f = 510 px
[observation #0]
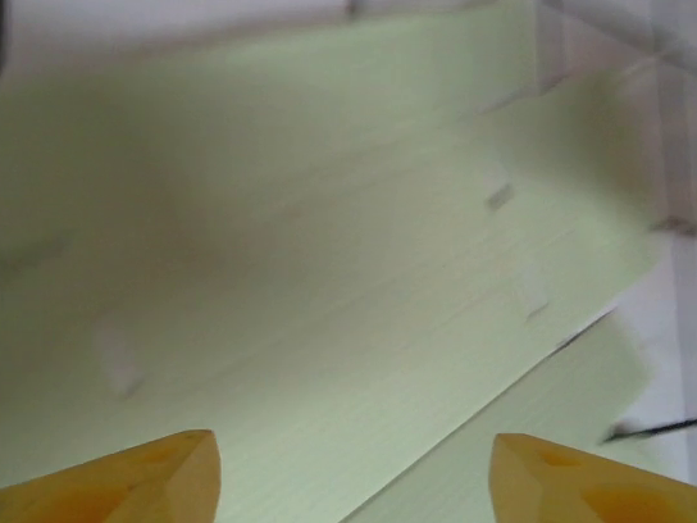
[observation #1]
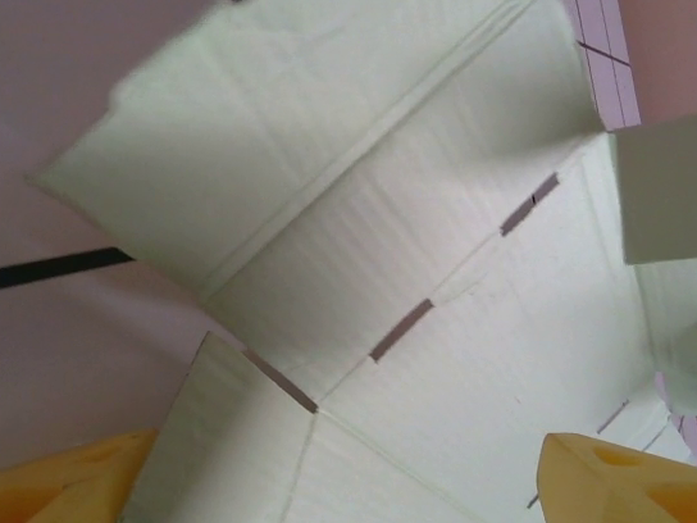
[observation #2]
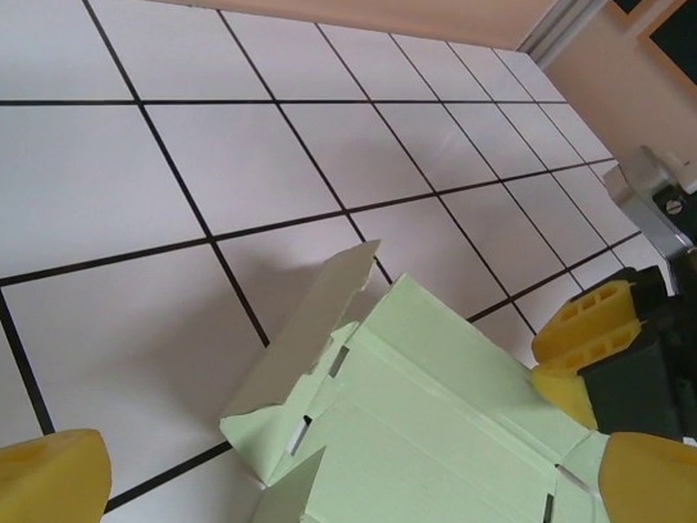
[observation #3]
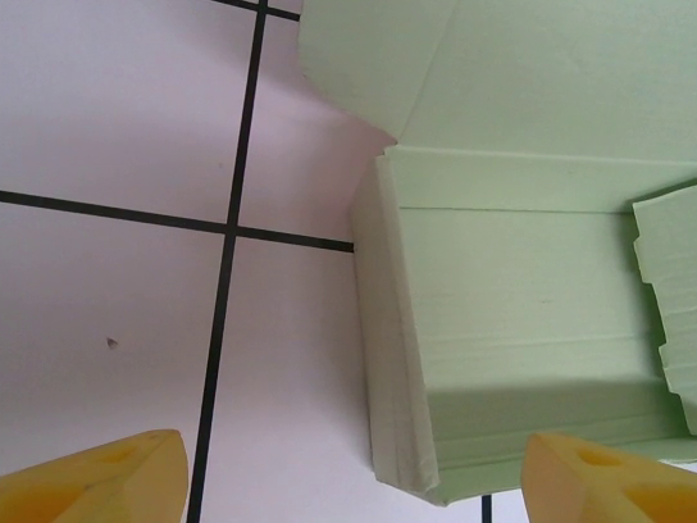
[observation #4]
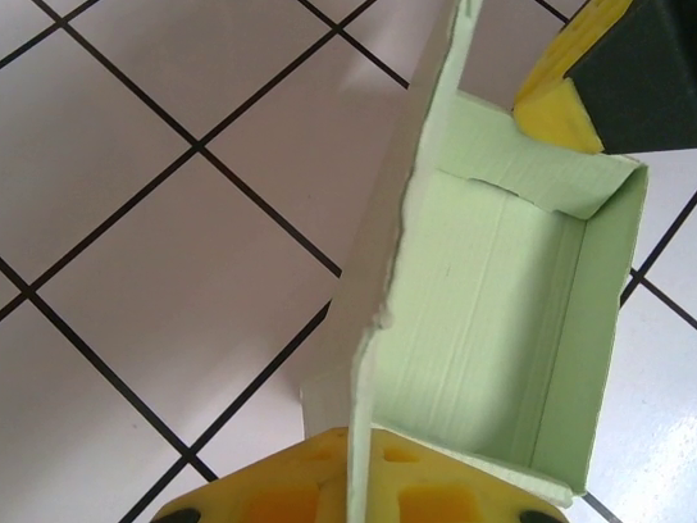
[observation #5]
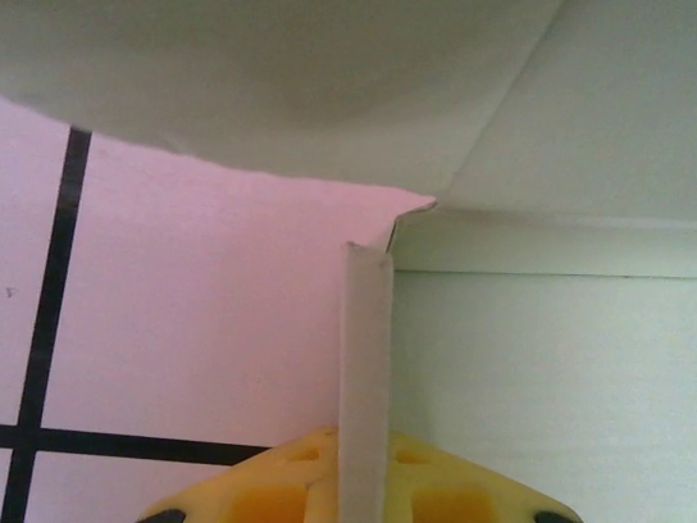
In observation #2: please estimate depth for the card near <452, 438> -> Roughly 27.7 cm from the viewpoint.
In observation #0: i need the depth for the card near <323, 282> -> It's 15.5 cm away.
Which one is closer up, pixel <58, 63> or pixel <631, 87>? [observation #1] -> The nearer one is pixel <58, 63>.
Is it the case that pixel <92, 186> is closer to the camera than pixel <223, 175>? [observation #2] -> Yes.
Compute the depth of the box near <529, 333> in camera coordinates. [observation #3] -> Around 20.2 cm.
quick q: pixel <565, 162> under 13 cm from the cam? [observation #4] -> No.
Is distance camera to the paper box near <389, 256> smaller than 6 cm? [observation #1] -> No.
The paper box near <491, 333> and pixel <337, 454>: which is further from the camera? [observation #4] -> The paper box near <491, 333> is more distant.
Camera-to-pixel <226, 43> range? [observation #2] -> Somewhere near 37.4 cm.
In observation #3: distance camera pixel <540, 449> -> I'd estimate 8.6 cm.
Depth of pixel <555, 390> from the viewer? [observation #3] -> Somewhere near 19.8 cm.
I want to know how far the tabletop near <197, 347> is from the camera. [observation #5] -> It's 9.2 cm away.
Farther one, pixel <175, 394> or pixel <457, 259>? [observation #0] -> Pixel <457, 259> is more distant.
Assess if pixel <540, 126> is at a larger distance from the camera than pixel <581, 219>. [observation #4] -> No.
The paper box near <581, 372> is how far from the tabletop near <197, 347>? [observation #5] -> Roughly 7.2 cm in a straight line.
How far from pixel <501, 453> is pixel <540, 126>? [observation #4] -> Around 13.9 cm.
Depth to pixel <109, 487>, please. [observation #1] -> About 7.1 cm.
